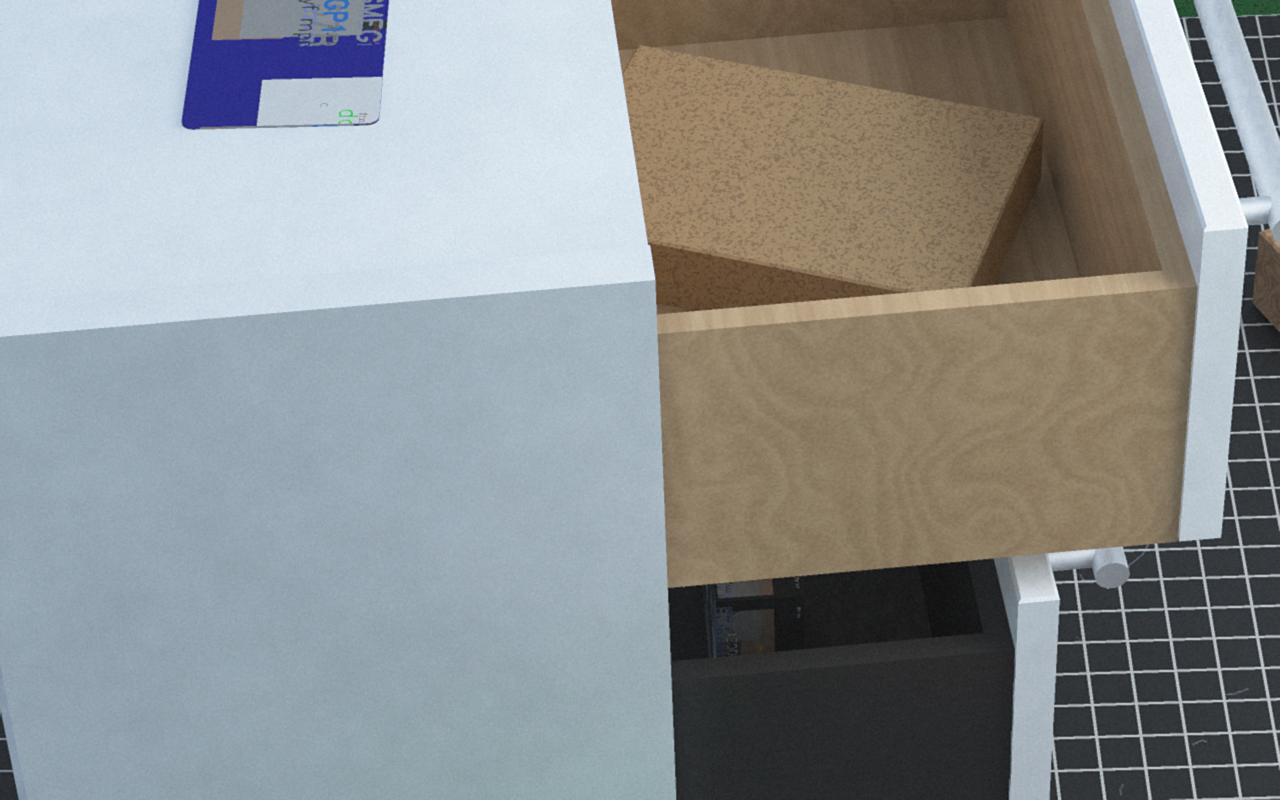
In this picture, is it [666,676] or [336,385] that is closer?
[336,385]

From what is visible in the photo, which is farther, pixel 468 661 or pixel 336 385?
pixel 468 661

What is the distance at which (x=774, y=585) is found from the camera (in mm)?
1215

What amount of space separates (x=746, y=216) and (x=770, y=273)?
0.024 meters

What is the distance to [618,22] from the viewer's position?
1317 mm

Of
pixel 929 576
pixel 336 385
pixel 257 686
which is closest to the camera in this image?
pixel 336 385

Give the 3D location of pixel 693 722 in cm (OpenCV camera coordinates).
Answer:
(1.6, 9.5, 117.6)

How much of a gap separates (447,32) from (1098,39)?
0.637 ft

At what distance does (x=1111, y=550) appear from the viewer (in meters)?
1.242

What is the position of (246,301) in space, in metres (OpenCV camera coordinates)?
(-0.101, -0.025, 1.031)

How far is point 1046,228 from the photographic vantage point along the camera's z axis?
4.093ft

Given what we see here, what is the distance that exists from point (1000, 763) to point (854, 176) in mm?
185

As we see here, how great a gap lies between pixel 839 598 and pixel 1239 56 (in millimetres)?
233

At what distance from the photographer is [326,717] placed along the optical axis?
1.127 meters

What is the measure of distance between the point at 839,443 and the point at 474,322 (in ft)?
0.414

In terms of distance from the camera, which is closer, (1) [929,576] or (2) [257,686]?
(2) [257,686]

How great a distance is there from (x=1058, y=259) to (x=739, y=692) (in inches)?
6.95

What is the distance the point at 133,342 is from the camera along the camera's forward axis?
1.029 metres

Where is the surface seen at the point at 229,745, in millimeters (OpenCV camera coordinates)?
(-116, 98, 1130)

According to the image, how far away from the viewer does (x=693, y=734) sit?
1179 millimetres

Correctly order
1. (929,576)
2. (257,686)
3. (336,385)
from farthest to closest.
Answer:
(929,576) → (257,686) → (336,385)

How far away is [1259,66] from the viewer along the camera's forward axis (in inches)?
61.17

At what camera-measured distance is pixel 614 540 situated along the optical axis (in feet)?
3.582
